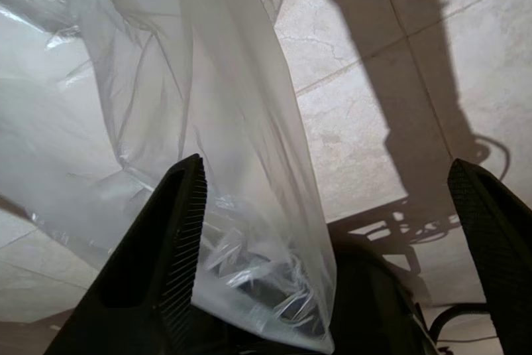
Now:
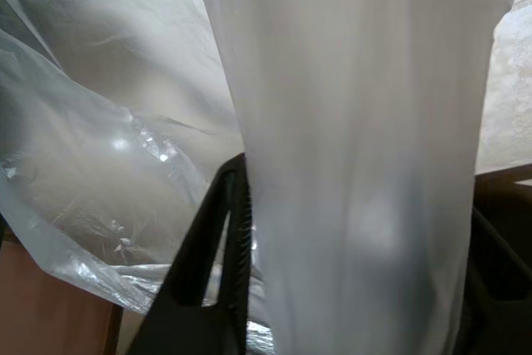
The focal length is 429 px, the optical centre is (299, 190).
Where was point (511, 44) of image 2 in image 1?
[310, 118]
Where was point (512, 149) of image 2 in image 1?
[337, 202]
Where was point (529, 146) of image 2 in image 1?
[348, 199]
